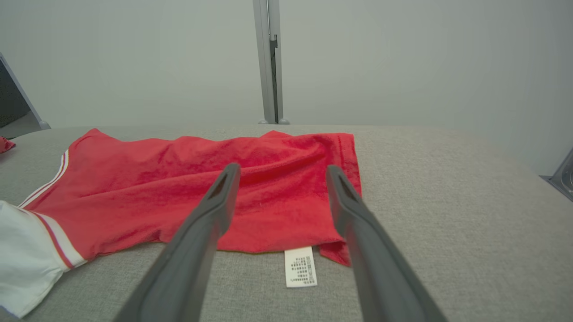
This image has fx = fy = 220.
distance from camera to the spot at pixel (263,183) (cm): 24
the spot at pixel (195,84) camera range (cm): 71
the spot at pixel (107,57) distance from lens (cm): 69
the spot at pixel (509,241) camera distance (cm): 20
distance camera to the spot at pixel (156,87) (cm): 73
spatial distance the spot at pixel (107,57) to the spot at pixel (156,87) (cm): 17
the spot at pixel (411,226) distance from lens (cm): 22
